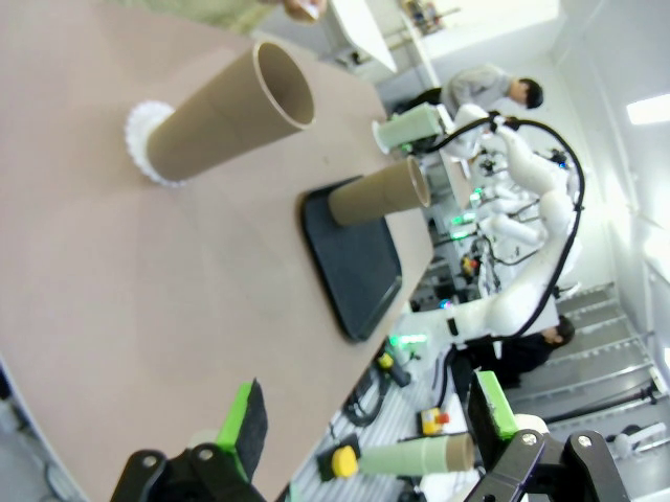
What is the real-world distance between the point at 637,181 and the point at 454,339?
356.8 cm

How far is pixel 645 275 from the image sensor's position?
3218mm

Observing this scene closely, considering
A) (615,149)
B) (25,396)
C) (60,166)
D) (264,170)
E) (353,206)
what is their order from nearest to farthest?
(25,396), (60,166), (264,170), (353,206), (615,149)

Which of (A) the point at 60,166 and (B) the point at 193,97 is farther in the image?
(B) the point at 193,97

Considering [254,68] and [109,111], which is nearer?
[254,68]

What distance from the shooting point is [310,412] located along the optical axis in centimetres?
47.0

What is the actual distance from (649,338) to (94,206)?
4.945 meters

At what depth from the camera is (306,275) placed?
54.5 centimetres

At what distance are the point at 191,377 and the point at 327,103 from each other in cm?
64.6

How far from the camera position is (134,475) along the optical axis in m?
0.080

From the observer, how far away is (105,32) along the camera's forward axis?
0.310 metres

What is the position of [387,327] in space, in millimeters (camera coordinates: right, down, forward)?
(107, 142, 752)

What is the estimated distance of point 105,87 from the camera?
0.306m

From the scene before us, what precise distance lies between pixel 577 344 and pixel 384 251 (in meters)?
4.434

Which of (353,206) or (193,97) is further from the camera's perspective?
(353,206)

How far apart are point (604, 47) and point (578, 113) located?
4.293 ft

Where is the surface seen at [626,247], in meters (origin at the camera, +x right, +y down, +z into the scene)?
(3.489, -0.116, 3.606)

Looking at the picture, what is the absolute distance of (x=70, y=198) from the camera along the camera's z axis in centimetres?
26.1

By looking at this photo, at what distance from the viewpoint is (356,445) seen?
2.552 ft

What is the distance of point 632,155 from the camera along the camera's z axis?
2.982m

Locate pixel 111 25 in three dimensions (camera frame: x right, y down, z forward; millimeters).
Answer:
(-250, -259, 317)

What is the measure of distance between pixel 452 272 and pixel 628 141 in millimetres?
2631

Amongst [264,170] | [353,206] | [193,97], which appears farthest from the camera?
[353,206]
